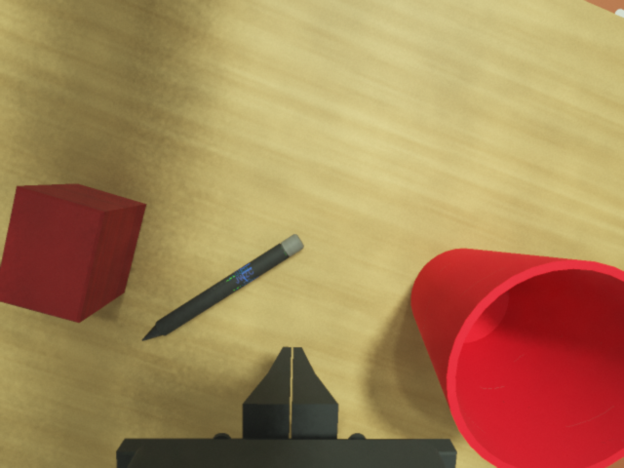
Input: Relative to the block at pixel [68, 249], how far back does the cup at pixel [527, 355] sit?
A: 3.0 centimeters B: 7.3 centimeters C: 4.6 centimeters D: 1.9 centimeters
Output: A
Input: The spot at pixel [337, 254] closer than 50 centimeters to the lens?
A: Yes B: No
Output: A
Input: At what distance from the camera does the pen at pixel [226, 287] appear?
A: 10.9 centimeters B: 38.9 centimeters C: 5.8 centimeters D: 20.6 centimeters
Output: D
